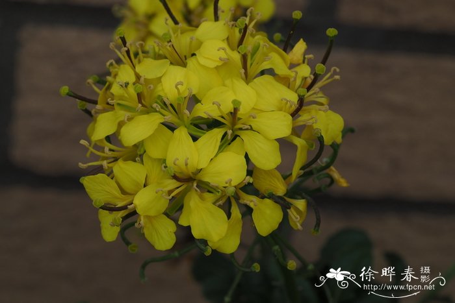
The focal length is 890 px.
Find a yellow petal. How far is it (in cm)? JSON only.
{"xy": [231, 233], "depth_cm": 23.6}
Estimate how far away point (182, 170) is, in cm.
23.4
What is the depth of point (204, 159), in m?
0.23
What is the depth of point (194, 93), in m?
0.24
